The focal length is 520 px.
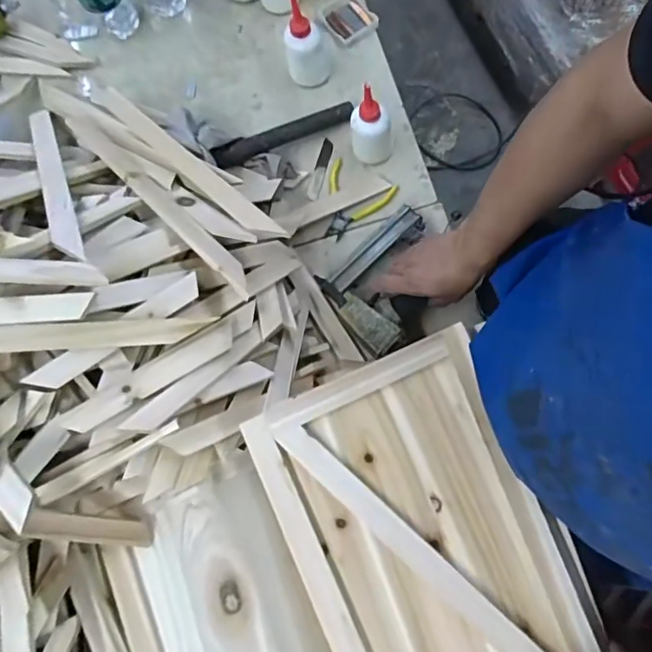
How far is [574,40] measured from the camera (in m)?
1.06

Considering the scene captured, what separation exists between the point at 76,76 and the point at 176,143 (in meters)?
0.29

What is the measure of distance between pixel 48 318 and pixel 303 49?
0.47 m

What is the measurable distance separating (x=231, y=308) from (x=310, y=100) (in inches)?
14.39

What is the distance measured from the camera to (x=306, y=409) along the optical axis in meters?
0.58

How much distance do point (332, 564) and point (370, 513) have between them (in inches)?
2.29

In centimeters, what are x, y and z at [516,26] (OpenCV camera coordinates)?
(48.9, -77.1, 119.2)

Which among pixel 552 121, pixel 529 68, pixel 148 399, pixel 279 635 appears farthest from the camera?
pixel 529 68

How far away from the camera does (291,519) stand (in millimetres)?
563

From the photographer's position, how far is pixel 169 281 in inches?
25.09

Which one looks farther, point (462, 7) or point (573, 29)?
point (462, 7)

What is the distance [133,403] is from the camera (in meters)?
0.61

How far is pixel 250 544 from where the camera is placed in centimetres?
69.7

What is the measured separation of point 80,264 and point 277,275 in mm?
224

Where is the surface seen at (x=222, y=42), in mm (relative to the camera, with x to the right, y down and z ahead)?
(-164, -463, 821)

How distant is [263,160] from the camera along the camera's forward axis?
0.75 meters

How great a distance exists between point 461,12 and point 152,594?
65.83 inches

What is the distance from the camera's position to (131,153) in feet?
2.41

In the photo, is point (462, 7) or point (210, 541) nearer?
point (210, 541)

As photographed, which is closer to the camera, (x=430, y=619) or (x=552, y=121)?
(x=552, y=121)

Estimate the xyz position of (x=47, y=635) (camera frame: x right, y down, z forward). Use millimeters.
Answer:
(-306, 341, 707)

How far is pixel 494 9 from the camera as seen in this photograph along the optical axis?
125.7 cm

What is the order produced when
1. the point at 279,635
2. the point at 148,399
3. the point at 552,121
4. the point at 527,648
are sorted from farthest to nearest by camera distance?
the point at 279,635
the point at 148,399
the point at 527,648
the point at 552,121
